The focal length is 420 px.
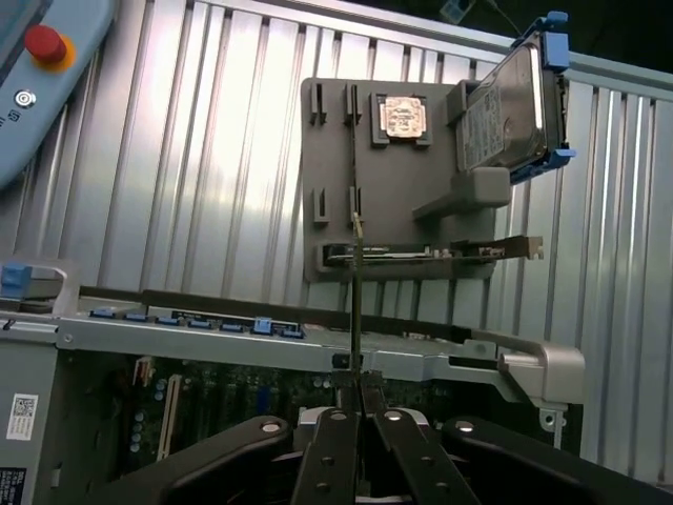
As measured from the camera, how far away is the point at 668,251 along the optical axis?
0.501 meters

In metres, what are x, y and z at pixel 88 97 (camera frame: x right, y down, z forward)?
(-0.249, -0.162, 0.413)

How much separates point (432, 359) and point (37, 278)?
26.3 cm

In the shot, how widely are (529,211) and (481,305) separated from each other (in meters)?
0.125

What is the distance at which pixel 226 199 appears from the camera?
425 millimetres

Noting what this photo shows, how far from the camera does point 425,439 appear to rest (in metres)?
0.095

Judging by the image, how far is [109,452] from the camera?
0.353 metres

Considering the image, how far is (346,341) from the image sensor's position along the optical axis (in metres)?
0.306

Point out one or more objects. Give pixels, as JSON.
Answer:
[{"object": "ram", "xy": [358, 305]}]

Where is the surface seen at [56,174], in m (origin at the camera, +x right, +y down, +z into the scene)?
(-0.275, -0.082, 0.404)

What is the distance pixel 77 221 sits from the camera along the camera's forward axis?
403mm

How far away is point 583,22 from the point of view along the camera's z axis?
58.18 inches

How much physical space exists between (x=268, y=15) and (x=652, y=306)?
1.833 feet

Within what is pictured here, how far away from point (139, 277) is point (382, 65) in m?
0.345

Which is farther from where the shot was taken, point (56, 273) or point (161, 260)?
point (161, 260)

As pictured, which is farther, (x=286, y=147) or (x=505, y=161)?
(x=286, y=147)

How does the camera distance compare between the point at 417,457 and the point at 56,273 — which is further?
the point at 56,273

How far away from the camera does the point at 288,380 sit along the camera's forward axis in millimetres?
403
